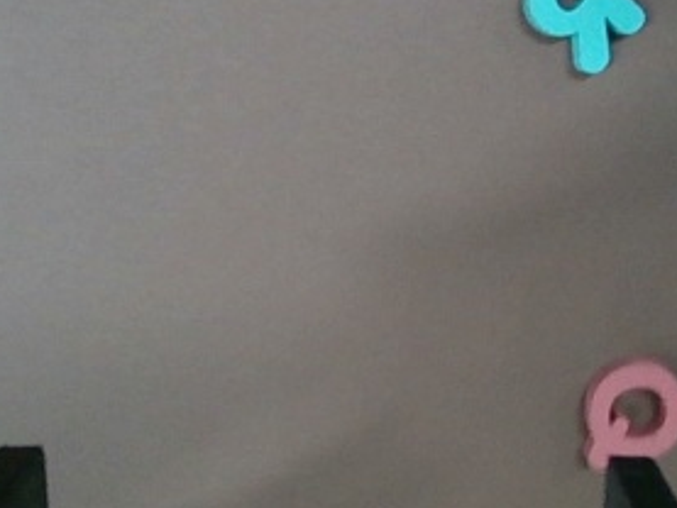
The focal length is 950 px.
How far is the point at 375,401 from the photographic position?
0.311 meters

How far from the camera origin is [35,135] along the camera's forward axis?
291mm

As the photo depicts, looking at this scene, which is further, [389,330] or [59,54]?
[389,330]

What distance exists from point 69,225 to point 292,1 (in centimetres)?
9.7

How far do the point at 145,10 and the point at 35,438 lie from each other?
0.139 meters

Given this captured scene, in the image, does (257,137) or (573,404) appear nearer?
(257,137)

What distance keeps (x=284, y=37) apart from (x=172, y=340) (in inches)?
3.98

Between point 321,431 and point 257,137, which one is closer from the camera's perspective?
point 257,137

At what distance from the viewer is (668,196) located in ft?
0.977

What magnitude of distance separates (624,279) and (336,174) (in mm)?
99

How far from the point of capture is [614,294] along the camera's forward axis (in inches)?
11.98

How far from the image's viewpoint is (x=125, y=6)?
0.927ft

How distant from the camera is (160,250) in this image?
0.981ft

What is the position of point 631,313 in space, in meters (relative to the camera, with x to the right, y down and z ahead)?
(0.095, 0.019, 0.306)

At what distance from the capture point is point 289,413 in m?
0.311

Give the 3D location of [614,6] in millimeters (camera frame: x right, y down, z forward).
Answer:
(84, -75, 278)

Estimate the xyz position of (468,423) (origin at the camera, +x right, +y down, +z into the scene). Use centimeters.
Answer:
(4.2, 5.4, 31.3)

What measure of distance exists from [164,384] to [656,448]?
0.521ft

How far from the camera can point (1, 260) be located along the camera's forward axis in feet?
0.980

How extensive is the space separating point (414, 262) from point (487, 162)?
0.039 m

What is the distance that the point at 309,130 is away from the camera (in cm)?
29.2
